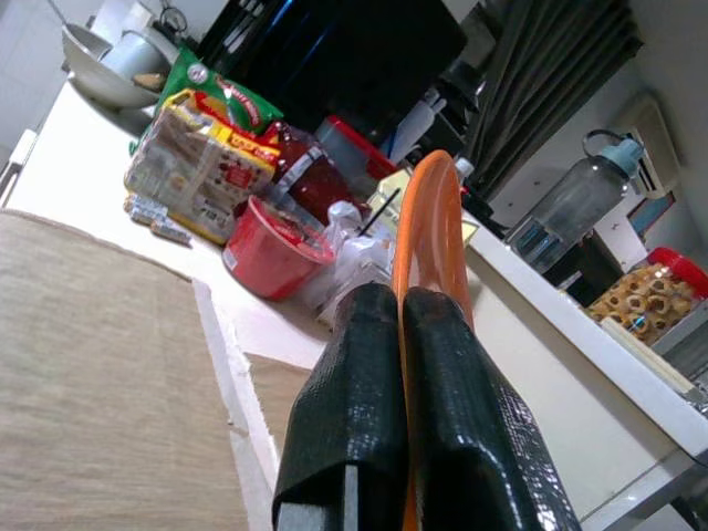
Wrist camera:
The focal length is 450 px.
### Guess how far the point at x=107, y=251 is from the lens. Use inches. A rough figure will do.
approximately 16 inches

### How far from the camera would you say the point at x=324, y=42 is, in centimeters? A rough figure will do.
approximately 69 centimeters

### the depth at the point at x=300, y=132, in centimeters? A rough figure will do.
approximately 71 centimeters

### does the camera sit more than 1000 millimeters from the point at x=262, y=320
no

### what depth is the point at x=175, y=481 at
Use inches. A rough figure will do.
approximately 11 inches

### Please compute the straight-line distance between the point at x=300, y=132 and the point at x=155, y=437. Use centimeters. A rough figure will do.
approximately 53 centimeters

